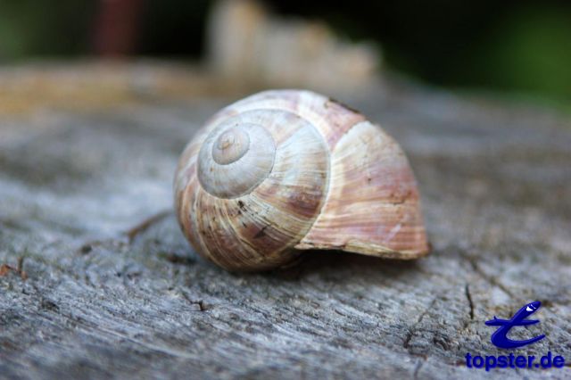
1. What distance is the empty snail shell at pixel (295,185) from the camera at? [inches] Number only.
5.6
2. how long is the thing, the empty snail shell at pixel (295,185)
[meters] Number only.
0.038
